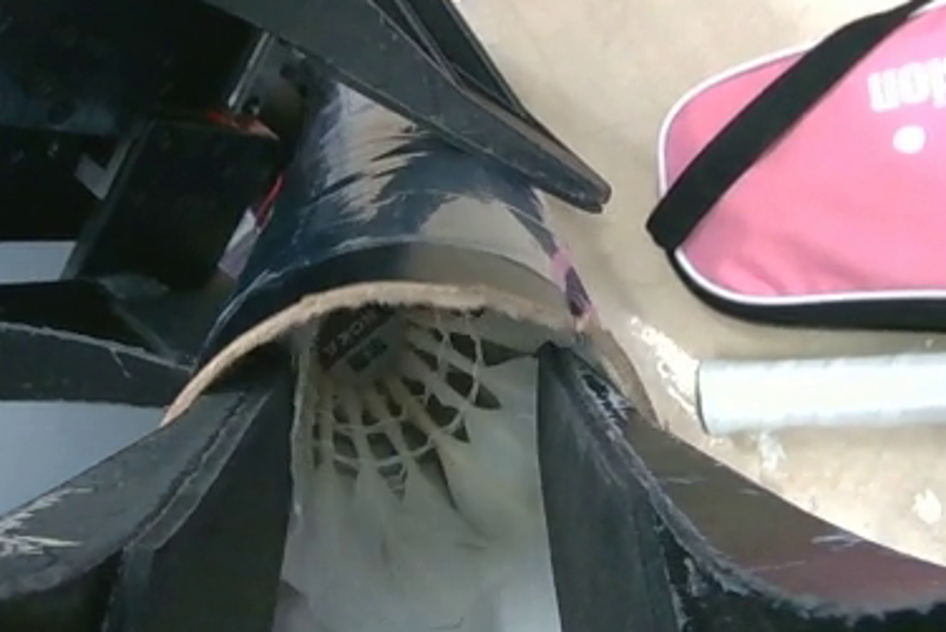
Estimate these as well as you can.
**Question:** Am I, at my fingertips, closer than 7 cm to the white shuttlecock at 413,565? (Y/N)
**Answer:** Y

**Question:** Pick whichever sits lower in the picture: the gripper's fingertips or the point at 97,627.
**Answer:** the point at 97,627

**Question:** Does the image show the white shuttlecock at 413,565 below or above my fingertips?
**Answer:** below

